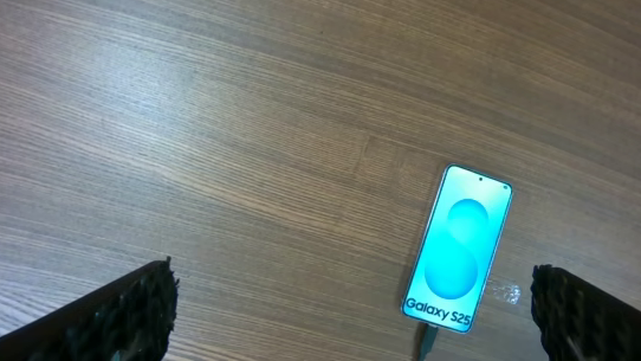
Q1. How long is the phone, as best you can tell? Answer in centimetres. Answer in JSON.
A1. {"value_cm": 14.6}

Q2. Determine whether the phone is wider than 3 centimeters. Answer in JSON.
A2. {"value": true}

